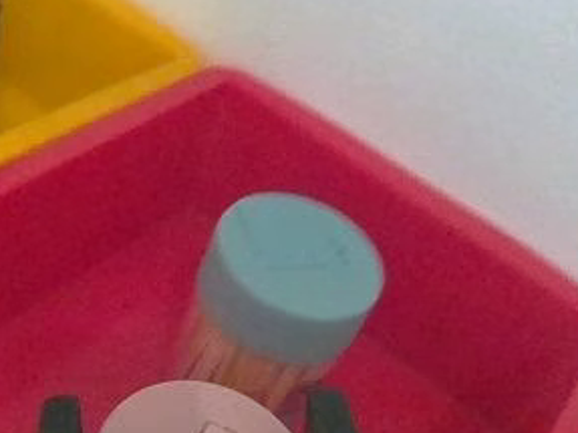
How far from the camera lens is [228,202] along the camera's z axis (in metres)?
0.324

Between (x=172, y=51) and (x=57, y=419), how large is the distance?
0.648ft

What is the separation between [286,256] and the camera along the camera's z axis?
8.27 inches

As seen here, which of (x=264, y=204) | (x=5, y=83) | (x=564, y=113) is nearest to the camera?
(x=264, y=204)

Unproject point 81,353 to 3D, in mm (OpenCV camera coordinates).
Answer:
(-69, 46, 257)

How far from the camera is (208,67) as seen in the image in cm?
30.3

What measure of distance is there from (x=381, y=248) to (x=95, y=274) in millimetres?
104

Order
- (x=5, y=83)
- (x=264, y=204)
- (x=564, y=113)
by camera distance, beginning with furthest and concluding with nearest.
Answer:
(x=5, y=83), (x=564, y=113), (x=264, y=204)

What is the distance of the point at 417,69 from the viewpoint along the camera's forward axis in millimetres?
289

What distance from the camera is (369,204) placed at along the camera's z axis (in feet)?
0.963

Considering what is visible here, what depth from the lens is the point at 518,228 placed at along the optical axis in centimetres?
29.3

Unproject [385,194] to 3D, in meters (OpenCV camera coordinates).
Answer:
(0.033, -0.007, 0.288)

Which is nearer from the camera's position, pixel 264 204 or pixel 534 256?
pixel 264 204

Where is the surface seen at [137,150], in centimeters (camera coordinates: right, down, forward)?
(-5.2, -2.3, 26.7)

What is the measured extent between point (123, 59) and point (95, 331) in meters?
0.122

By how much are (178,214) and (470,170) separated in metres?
0.111

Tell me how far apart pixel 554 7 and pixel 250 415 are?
16.2 centimetres

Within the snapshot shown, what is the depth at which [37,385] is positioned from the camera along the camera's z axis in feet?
0.795

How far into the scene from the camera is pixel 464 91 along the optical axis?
0.930 feet

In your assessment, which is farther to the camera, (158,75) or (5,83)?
(5,83)

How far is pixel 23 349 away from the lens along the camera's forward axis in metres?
0.250

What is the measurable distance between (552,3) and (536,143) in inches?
1.81
